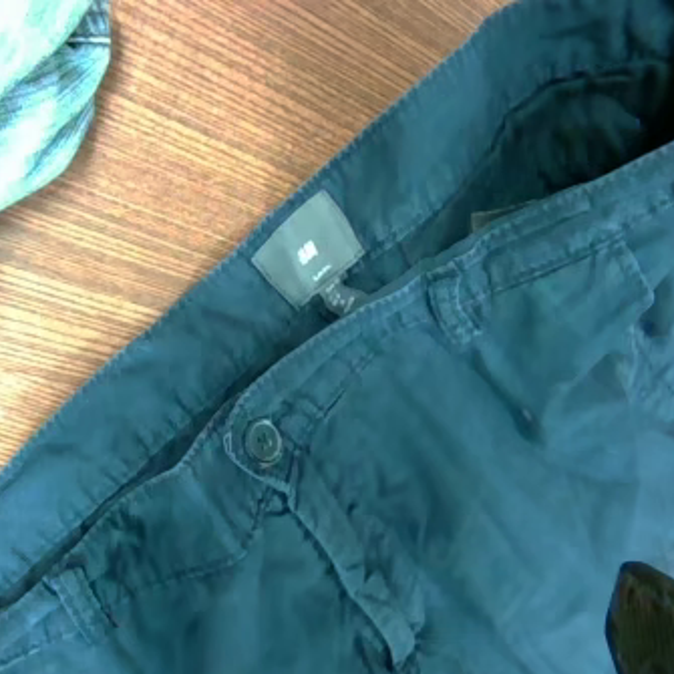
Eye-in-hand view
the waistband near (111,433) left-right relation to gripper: left
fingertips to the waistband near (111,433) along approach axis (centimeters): 14
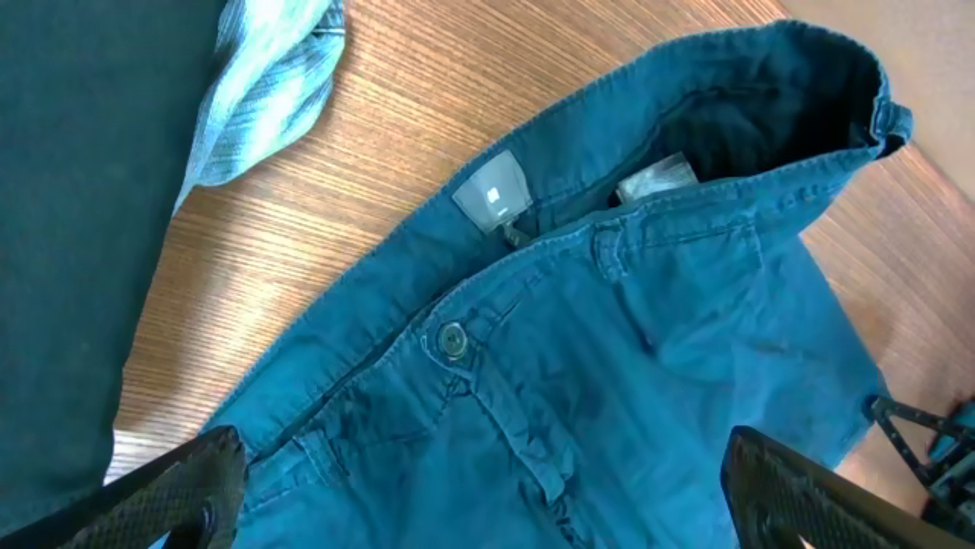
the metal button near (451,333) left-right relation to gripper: left
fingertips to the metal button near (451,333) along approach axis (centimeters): 15
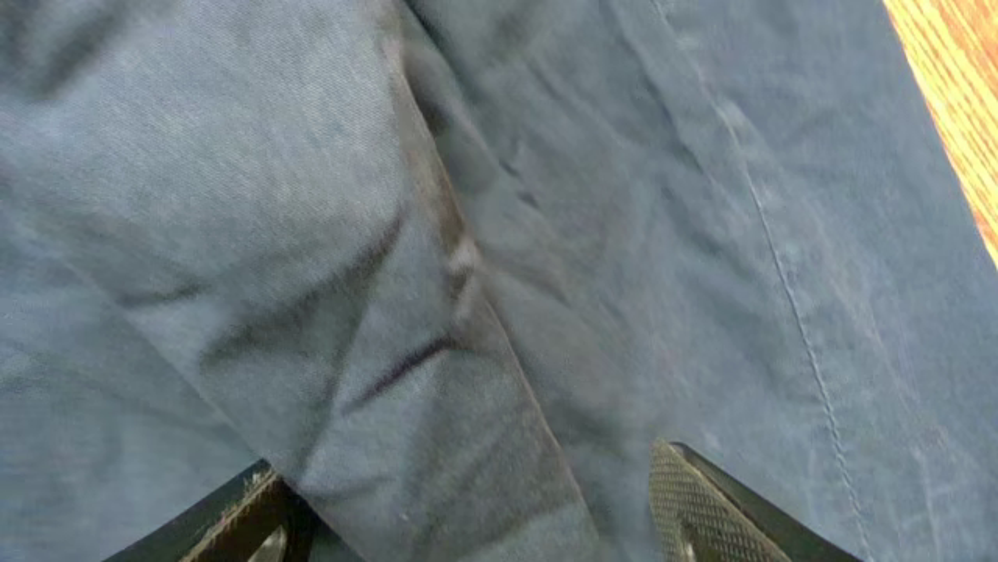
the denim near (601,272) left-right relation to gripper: right
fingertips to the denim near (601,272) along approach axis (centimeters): 4
